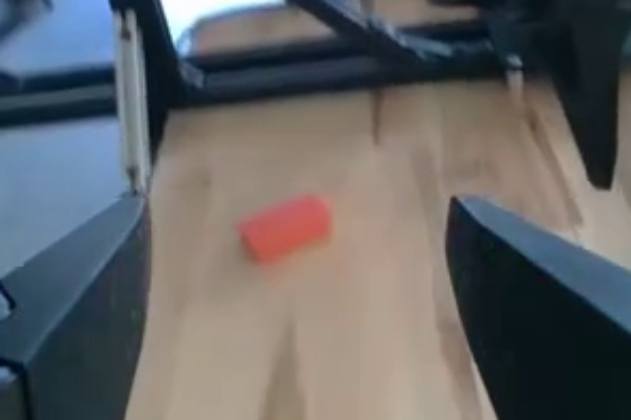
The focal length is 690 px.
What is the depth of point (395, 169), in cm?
53.2
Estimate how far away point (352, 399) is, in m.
0.38
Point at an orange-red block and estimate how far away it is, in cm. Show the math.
Position in the image: (293, 224)
Edges: (246, 245), (328, 210)
Apparent size = sqrt((328 - 246)^2 + (245 - 210)^2) = 89 px
True size: about 6.4 cm
Depth = focal length * true size / apparent size = 690 * 6.4 / 89 = 49.6 cm
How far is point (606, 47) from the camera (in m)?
0.29
